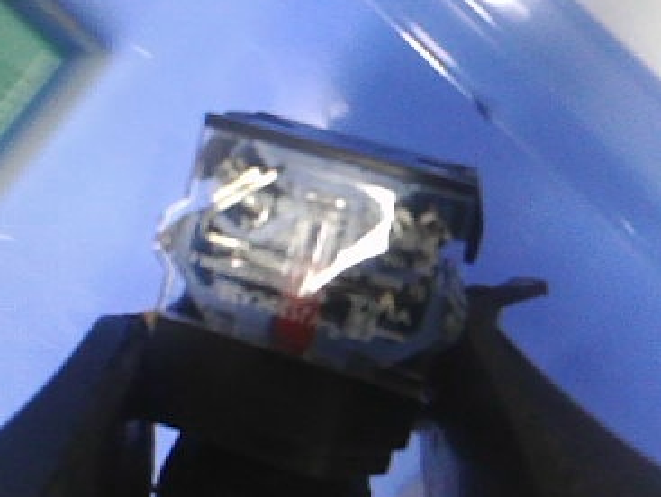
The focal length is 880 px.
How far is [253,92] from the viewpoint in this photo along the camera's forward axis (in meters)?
0.201

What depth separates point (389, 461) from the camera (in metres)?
0.109

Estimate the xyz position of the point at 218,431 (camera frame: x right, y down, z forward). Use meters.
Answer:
(-0.013, 0.022, 0.107)

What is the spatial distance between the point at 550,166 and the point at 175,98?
86mm

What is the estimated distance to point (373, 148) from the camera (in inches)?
4.53

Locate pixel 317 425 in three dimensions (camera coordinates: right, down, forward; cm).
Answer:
(-0.2, 2.0, 10.4)

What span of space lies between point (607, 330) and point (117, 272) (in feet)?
0.375

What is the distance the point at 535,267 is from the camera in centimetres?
20.1

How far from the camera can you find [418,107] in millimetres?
197

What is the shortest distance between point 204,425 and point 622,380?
0.126 meters

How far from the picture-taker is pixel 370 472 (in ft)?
0.353

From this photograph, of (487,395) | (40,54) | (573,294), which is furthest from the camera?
(573,294)

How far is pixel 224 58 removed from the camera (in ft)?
0.657

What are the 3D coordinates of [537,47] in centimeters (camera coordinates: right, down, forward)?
(4.0, -3.9, 17.2)

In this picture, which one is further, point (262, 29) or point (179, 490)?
point (262, 29)

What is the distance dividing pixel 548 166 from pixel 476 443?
10.8 cm

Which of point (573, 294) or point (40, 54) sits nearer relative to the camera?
point (40, 54)

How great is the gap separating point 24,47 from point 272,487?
0.112m

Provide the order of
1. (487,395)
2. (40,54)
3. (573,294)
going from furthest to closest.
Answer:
1. (573,294)
2. (40,54)
3. (487,395)

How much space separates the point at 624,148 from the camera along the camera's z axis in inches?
6.86

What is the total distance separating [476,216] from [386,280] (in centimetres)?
1.4

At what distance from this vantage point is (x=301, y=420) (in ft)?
0.343
